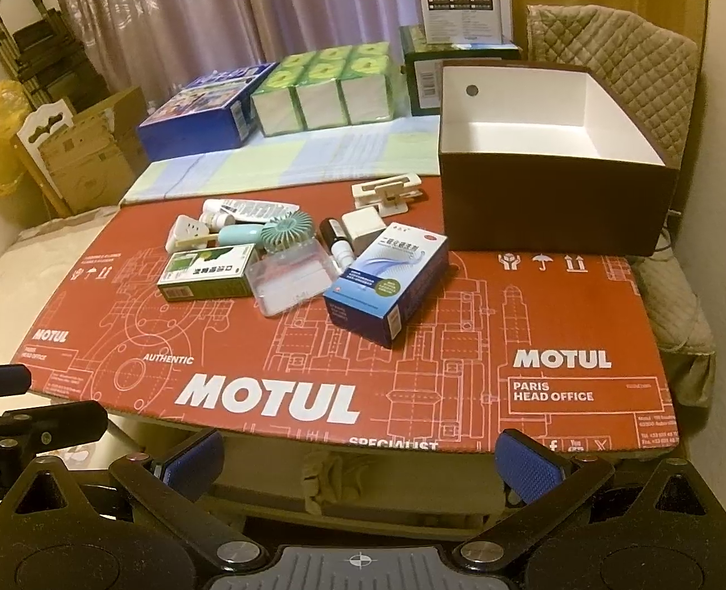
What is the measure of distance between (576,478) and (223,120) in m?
0.77

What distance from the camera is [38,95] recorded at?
130.1 cm

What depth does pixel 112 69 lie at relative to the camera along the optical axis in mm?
1622

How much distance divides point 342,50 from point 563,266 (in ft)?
2.24

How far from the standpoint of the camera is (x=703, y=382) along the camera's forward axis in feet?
2.17

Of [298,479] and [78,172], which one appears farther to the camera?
[78,172]

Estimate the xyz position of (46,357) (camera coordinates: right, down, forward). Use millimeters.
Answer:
(-418, 72, 430)

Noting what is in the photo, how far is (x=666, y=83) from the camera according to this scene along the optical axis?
65.4 cm

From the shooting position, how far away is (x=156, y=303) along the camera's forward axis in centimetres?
46.0

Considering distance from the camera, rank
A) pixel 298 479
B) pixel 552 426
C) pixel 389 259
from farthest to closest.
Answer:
pixel 298 479, pixel 389 259, pixel 552 426

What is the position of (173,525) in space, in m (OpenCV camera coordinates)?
(-0.033, 0.039, 0.059)

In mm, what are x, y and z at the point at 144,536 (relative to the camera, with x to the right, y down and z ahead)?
(-35, 38, 52)

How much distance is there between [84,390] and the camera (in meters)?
0.38

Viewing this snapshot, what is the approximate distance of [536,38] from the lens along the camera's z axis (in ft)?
2.25

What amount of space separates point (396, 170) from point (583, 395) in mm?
398

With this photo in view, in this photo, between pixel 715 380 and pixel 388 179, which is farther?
pixel 715 380

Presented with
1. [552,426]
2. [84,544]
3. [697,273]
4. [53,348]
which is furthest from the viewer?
[697,273]

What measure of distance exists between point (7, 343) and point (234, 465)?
0.91 metres

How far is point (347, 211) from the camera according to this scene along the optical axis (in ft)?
1.72

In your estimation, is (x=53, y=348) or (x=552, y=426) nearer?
(x=552, y=426)

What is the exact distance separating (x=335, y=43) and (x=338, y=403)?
1692 mm

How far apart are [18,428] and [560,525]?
17.5 centimetres

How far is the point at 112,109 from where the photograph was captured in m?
1.12
